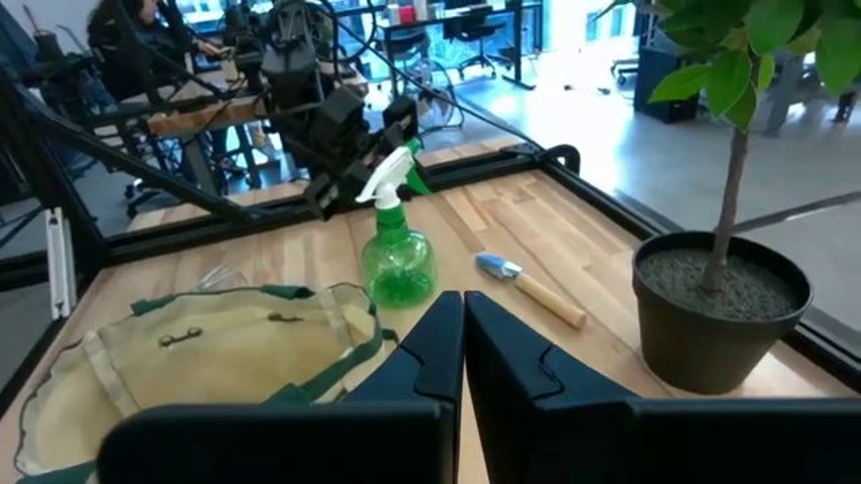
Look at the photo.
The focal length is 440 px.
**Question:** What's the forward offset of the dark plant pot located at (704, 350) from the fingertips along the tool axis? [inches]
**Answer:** I'd say 7.1 in.

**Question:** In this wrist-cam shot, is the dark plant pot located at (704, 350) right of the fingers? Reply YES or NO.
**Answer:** YES

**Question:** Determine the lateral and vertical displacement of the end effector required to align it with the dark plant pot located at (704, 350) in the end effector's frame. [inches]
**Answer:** The in-plane displacement from the gripper axis to the dark plant pot located at (704, 350) amounts to 7.7 in right and 5.3 in down.

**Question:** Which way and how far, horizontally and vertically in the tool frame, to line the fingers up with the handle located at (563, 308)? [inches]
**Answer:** The alignment correction needed for the handle located at (563, 308) in the gripper's own frame is 5.0 in right and 6.6 in down.

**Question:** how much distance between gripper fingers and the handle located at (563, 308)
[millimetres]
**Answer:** Around 368 mm to the handle located at (563, 308).

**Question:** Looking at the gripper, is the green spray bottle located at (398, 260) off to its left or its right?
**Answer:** That's left.

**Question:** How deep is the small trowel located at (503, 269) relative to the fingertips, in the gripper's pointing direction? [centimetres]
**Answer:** Something like 38.0 cm.

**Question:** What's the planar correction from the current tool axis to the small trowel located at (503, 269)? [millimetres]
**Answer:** To center the small trowel located at (503, 269) on the tool axis, the gripper moves 78 mm right and 160 mm down.

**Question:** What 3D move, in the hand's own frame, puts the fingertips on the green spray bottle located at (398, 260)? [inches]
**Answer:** It's 1.7 in left, 5.4 in down and 13.9 in forward in the gripper's frame.

